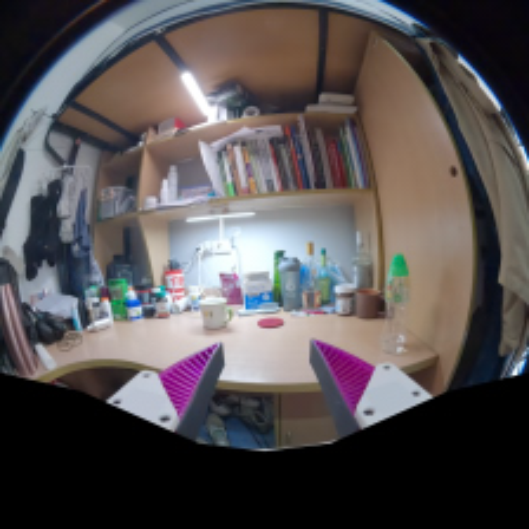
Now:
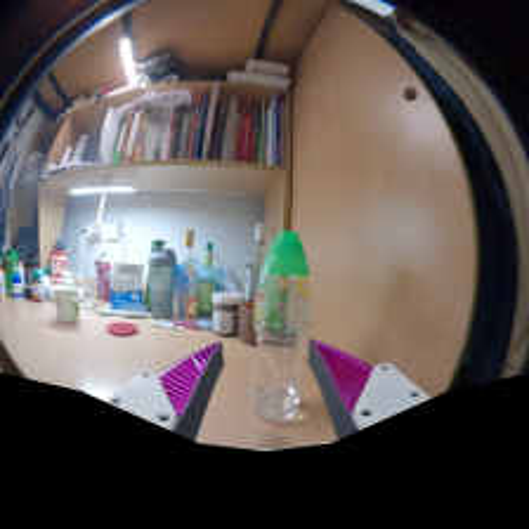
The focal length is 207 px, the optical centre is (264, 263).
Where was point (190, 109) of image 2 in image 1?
[283, 141]
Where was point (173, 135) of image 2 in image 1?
[278, 167]
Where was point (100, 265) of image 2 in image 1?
[224, 276]
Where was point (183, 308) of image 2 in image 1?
[311, 300]
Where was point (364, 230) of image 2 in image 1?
[431, 245]
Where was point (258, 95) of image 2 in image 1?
[334, 122]
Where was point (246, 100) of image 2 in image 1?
[326, 128]
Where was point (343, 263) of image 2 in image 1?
[421, 263]
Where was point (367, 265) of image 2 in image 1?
[433, 265]
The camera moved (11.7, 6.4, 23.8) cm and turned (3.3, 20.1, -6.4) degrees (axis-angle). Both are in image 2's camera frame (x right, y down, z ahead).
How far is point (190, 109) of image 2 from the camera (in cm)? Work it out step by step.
Match in image 1: (283, 141)
Lens distortion: too large to triangulate
Depth by eye ≈ 51.8 cm
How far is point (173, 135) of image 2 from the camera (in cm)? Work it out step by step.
Match in image 1: (278, 167)
Lens distortion: too large to triangulate
Depth by eye ≈ 51.3 cm
